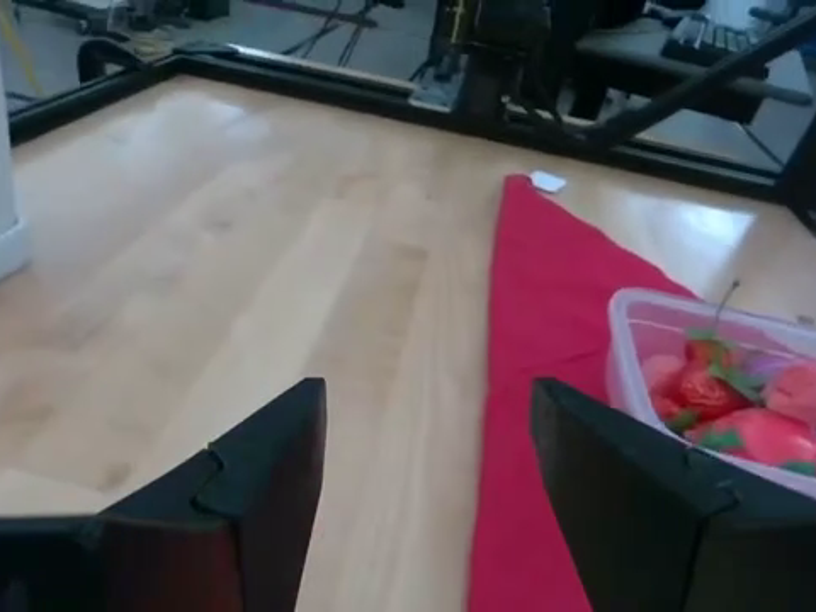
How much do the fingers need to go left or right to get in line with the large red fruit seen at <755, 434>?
Right: 5.7 inches.
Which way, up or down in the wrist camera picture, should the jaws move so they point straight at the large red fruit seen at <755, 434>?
Down.
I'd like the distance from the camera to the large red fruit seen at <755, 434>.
9.0 inches.
